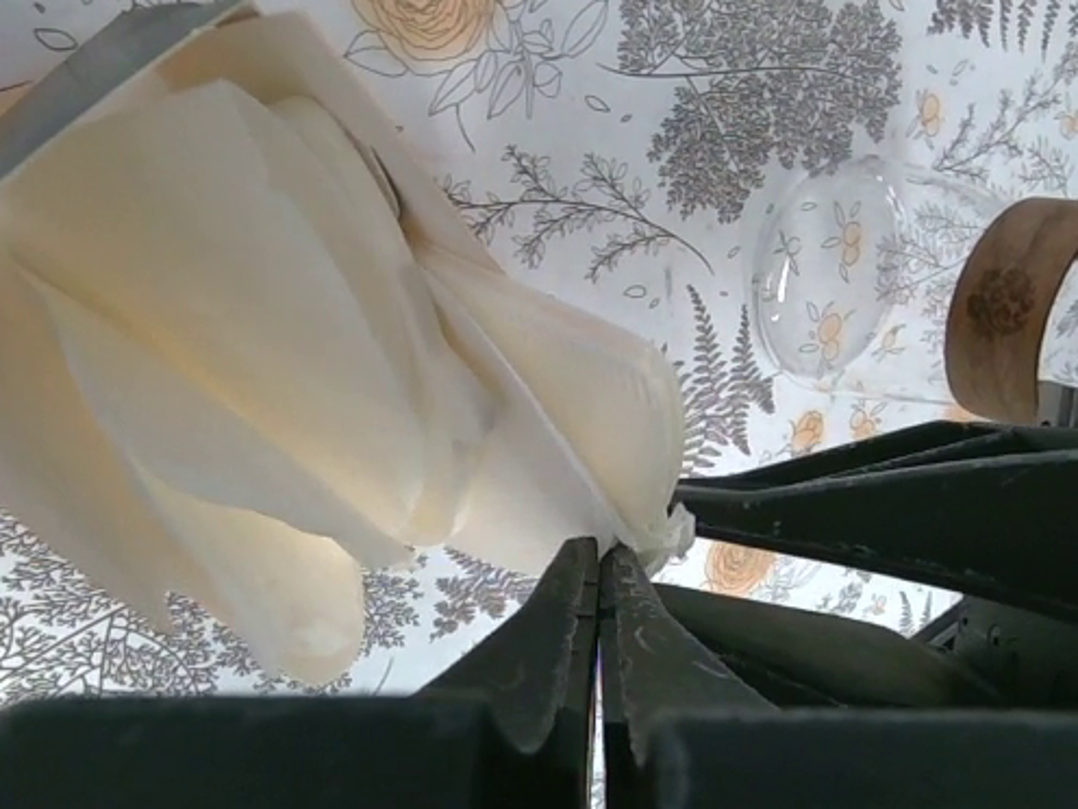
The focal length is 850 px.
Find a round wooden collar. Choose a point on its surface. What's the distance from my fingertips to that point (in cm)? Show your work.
Where the fingertips would meet: at (596, 561), depth ≈ 14.9 cm
Round wooden collar: at (1026, 249), depth ≈ 23.9 cm
Forward = object depth - fingertip depth = 23.9 - 14.9 = 9.0 cm
Right of the fingertips ≈ 12.1 cm
Down from the fingertips ≈ -7.7 cm
Total distance = √(forward² + right² + down²) = √(9.0² + 12.1² + (-7.7)²) = 16.9 cm
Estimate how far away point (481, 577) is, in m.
0.279
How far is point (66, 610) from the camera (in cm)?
20.9
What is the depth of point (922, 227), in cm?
35.4
